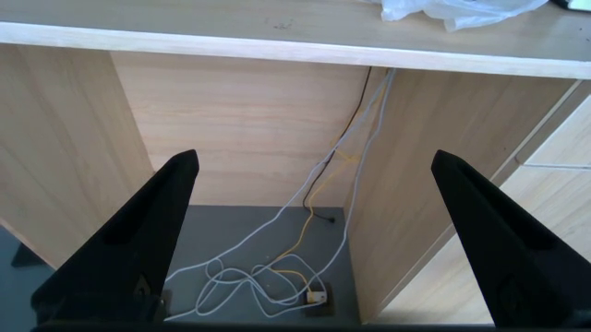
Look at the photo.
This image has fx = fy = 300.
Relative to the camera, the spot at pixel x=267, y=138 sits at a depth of 996 millimeters.
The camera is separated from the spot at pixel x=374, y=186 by 934 millimeters.
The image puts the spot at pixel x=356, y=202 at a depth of 1097 millimeters.
